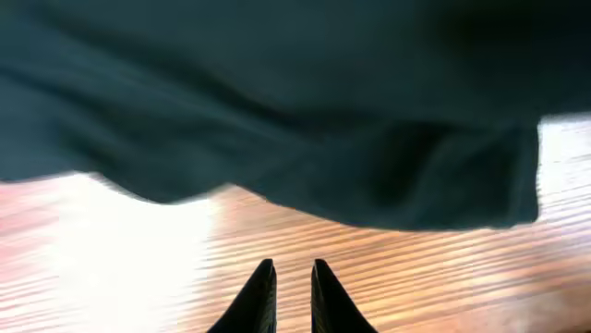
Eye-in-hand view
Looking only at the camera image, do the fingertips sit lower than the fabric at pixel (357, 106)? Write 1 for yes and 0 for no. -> 1
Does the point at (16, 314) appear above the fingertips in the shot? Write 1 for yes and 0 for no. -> 0
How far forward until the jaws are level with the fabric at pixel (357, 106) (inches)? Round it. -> about 4 inches
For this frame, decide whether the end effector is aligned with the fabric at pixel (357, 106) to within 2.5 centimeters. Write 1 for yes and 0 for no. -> 0
